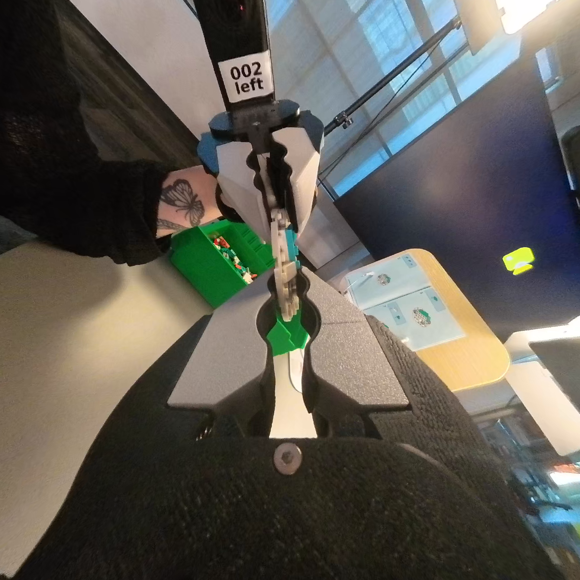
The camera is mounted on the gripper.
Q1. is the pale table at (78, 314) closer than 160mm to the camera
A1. No.

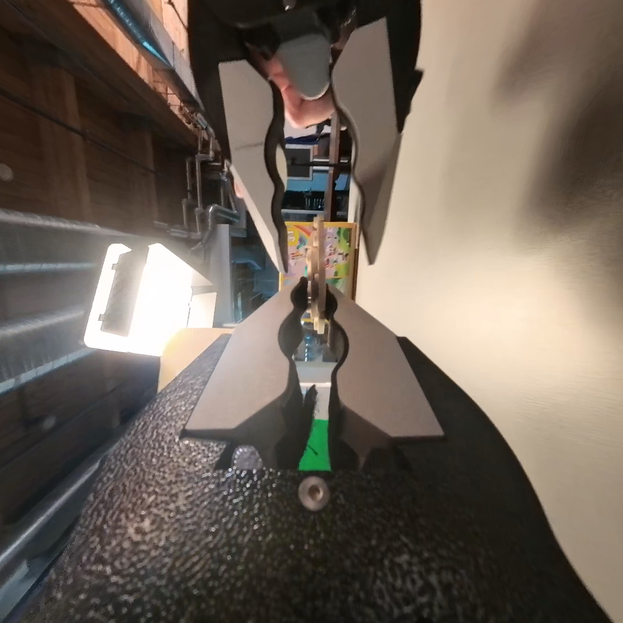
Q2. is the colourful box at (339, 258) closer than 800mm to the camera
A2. Yes.

